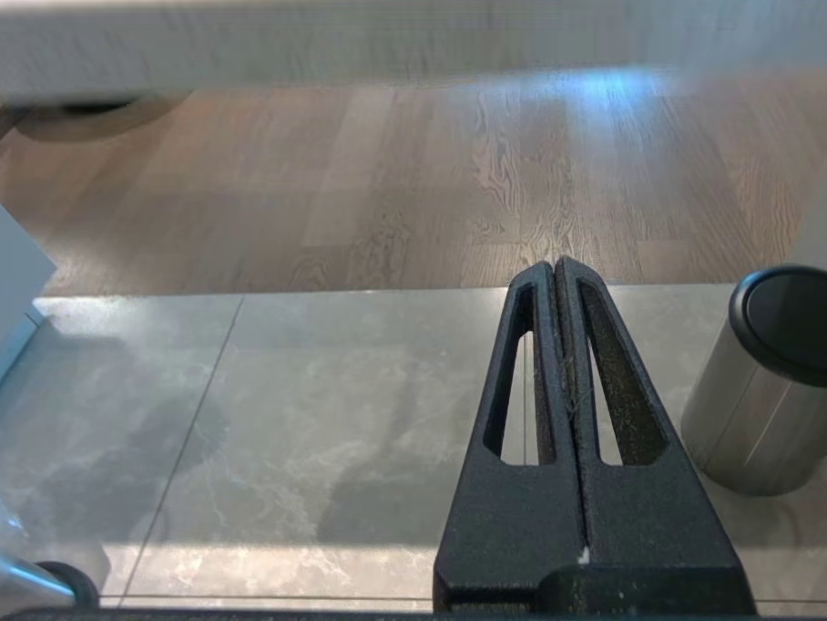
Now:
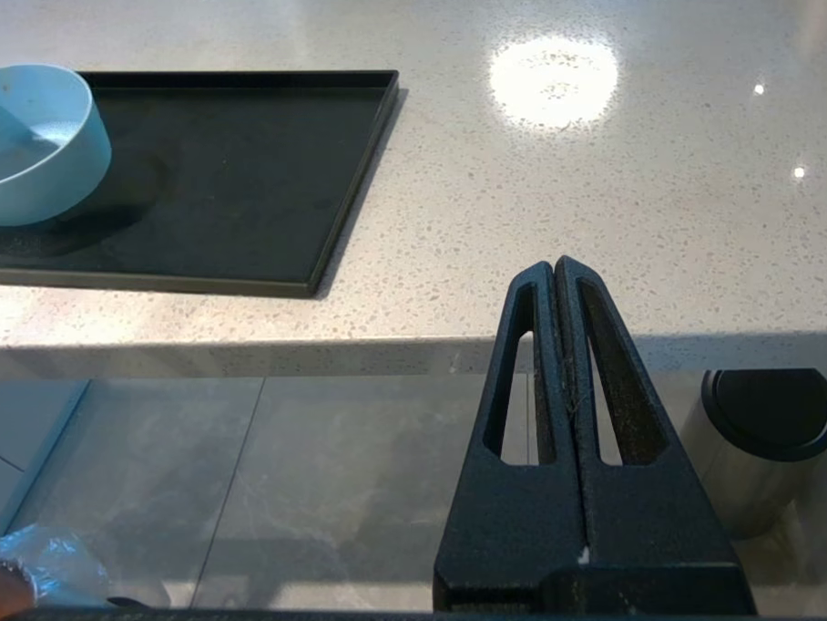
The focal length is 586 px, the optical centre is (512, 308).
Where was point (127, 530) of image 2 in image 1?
[67, 487]
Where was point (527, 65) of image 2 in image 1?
out of view
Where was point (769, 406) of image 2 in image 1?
[810, 325]
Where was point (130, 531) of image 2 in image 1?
[70, 488]
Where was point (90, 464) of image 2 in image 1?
[30, 417]
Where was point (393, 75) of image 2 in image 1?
out of view
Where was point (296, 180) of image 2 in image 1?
out of view
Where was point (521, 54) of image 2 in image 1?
out of view
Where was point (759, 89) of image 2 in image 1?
out of view
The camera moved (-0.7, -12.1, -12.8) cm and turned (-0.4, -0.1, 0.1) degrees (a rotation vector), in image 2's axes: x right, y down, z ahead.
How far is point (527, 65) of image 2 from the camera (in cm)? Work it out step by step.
In image 1: out of view, so can't triangulate
Estimated depth ~ 49.4 cm
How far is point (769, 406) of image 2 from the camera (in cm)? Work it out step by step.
In image 1: (810, 325)
Lens distortion: small
Without the rotation = (810, 325) rotated by (0.4, 0.1, -0.1) degrees = (811, 320)
Disparity in y = 320 - 406 = -86 px
Pixels from centre = 320 - 308 = 12 px
Depth = (focal length * move down - pixels from centre * move ahead) / disparity = (586 * (-12.1) - 12 * (-12.8)) / (-86) = (-7090.6 - (-153.6)) / (-86) = -6937 / (-86) = 80.7 cm
